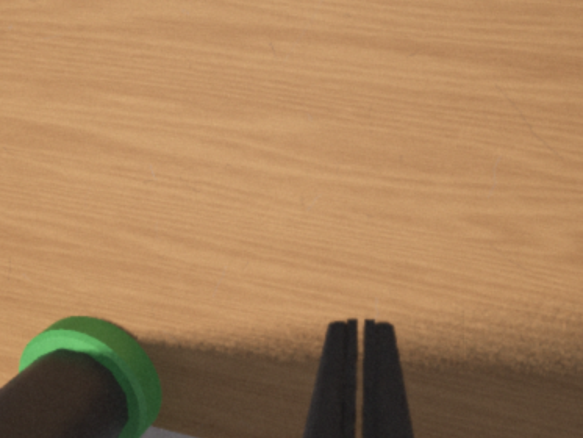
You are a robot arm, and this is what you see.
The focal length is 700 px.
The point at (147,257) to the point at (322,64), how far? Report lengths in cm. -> 15.8
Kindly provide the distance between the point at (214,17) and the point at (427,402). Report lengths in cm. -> 23.2
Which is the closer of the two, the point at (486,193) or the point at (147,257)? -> point at (486,193)
